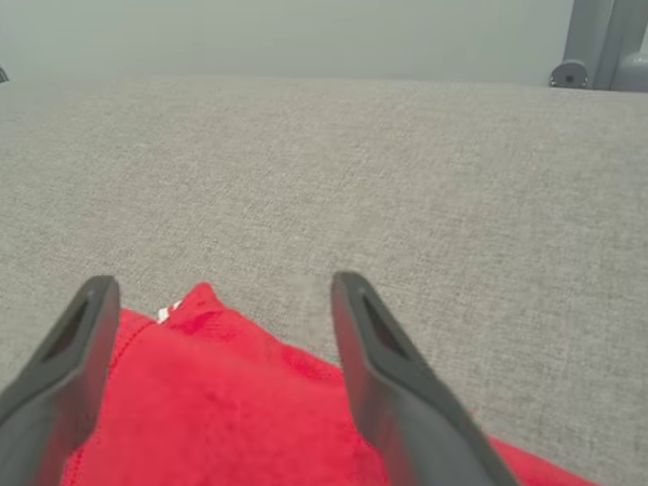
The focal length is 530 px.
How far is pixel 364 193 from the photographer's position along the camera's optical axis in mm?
294

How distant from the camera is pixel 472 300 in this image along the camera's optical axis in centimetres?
23.6

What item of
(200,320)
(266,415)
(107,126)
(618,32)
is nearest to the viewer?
(266,415)

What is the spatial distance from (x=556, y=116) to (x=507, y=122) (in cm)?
2.9

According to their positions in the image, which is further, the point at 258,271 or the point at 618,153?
the point at 618,153

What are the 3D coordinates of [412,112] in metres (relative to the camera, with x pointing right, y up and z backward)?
(0.054, 0.083, -0.360)

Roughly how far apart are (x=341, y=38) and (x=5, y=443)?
2.345 ft

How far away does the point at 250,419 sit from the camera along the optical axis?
164mm

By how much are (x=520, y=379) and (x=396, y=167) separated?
5.45 inches

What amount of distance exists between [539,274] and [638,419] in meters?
0.067

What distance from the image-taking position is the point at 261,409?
0.165 meters

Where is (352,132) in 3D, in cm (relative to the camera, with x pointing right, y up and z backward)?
(1.7, 6.9, -34.7)

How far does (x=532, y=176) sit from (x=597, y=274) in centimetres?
6.9

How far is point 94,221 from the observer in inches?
11.94

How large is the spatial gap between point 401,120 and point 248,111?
0.109m

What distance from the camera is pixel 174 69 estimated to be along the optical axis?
0.828 m

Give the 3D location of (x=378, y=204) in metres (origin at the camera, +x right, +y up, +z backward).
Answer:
(0.027, 0.019, -0.287)

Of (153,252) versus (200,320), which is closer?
(200,320)

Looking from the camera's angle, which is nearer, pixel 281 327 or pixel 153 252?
pixel 281 327

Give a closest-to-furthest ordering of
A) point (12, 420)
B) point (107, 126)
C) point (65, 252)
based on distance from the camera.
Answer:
1. point (12, 420)
2. point (65, 252)
3. point (107, 126)

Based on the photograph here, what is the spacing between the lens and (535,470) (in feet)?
0.578

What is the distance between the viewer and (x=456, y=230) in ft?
0.875

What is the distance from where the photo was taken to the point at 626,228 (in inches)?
10.21
